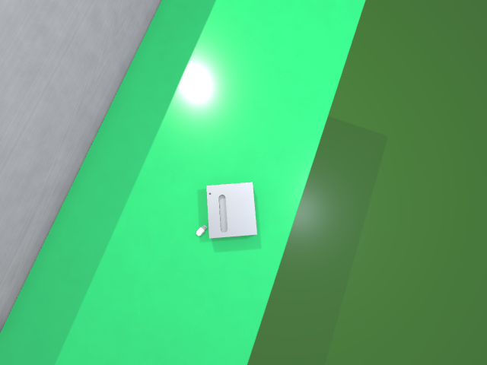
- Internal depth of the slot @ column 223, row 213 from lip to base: 0.01 m
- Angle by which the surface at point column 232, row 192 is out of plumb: 90°
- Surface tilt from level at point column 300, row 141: 0°
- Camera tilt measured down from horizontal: 79°
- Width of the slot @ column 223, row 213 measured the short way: 0.02 m
